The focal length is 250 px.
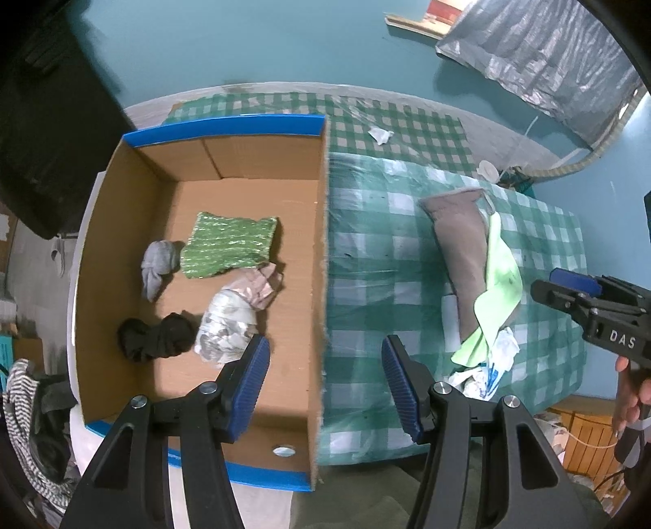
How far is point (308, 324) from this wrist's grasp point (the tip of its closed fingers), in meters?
0.134

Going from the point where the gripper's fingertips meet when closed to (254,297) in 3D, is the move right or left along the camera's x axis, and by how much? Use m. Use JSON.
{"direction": "left", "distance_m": 0.067}

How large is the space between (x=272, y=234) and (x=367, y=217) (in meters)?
0.117

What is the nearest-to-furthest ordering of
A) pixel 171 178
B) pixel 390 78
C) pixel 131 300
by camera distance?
pixel 131 300 → pixel 171 178 → pixel 390 78

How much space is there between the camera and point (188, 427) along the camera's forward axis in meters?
0.055

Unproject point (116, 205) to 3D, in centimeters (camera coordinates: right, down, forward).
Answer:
(-22.3, -7.4, 19.1)

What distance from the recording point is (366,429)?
24.6cm

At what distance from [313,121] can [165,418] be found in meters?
0.230

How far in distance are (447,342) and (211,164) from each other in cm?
35.4

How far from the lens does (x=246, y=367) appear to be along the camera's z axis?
3.50 inches

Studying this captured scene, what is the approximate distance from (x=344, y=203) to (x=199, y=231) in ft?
0.582

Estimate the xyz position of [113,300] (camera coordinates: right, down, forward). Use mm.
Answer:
(-229, 28, 197)

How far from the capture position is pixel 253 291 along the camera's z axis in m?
0.233

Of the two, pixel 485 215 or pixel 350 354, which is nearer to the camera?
pixel 350 354

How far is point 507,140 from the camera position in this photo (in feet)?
2.613

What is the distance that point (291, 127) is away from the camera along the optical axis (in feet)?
0.650

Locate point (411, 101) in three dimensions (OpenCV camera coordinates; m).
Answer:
(0.323, -0.640, 0.723)

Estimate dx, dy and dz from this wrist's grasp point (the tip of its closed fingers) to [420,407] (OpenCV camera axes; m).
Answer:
(0.032, 0.009, -0.062)

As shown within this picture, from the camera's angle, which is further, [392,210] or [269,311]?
[392,210]

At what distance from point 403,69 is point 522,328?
82.4cm

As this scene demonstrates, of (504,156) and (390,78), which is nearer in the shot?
(390,78)

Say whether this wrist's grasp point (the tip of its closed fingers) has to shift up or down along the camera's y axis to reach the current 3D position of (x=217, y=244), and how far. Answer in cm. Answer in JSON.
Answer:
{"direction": "up", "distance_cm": 6.7}

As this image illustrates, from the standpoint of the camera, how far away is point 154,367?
23.5 centimetres

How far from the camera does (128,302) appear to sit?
226mm

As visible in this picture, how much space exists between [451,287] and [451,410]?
0.841 feet

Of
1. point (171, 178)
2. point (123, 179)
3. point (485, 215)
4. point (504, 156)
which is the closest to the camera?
point (123, 179)

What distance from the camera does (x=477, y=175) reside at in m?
0.710
